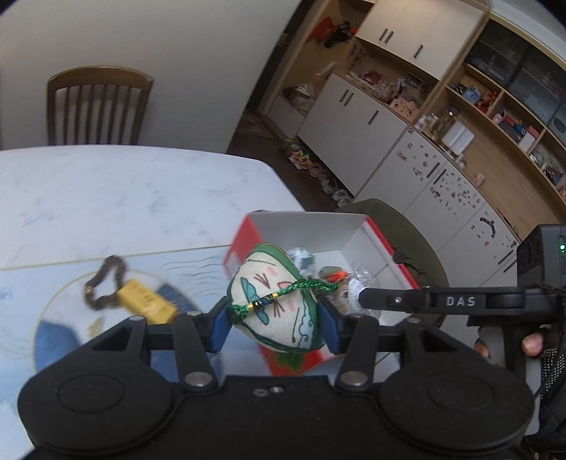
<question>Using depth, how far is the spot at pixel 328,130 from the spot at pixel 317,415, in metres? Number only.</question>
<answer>2.55</answer>
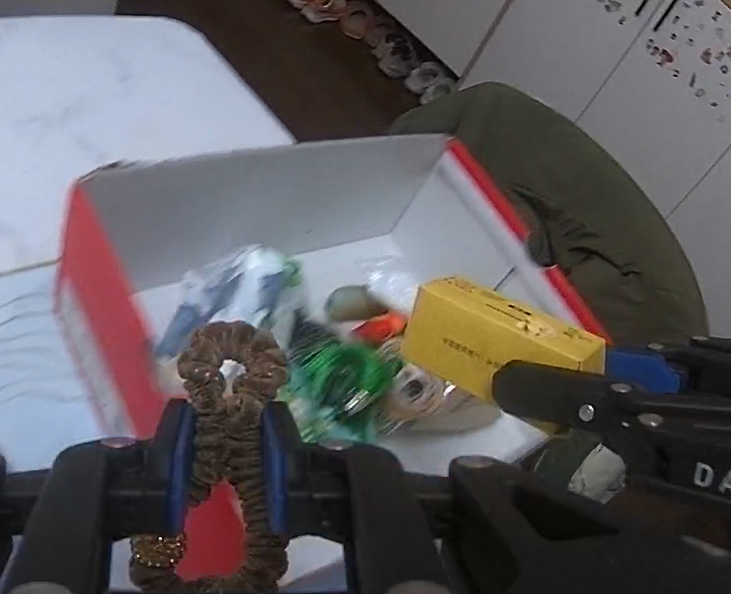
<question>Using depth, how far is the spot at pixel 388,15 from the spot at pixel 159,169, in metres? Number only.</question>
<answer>2.27</answer>
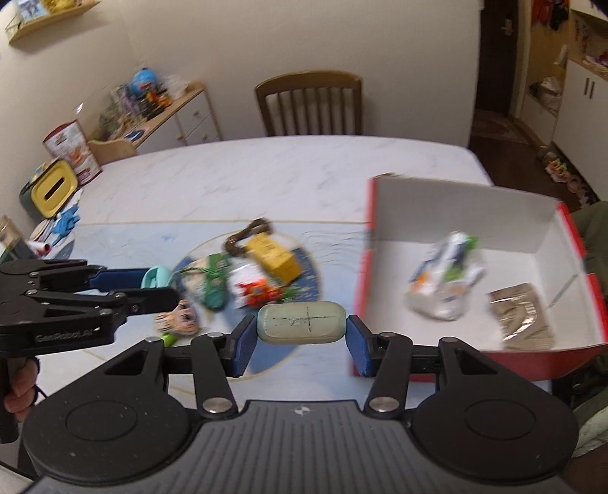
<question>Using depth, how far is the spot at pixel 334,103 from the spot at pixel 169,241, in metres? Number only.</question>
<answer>0.96</answer>
